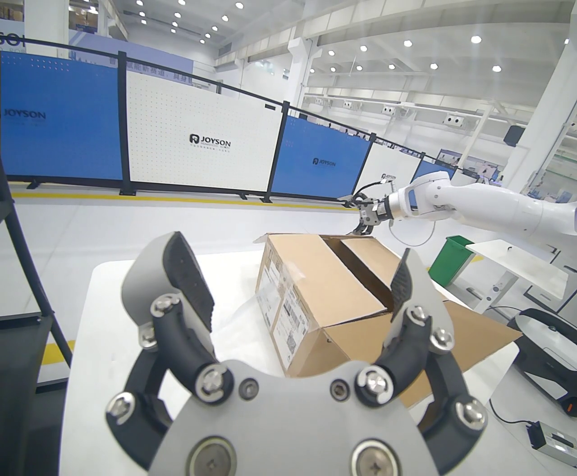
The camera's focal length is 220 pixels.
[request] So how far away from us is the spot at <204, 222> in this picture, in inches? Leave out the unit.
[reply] 80.1
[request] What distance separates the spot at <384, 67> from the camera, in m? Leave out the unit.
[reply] 5.968
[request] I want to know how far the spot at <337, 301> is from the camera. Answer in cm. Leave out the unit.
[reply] 32.7
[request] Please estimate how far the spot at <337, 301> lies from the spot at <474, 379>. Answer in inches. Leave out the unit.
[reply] 17.1
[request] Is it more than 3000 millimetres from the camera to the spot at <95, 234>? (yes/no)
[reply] No
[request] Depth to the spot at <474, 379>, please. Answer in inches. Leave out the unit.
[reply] 18.0
